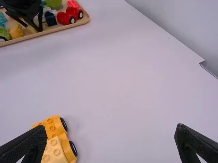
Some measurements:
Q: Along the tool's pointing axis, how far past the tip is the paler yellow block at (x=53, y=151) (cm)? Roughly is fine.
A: 6 centimetres
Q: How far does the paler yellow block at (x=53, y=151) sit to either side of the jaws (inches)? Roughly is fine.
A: Left 3 inches
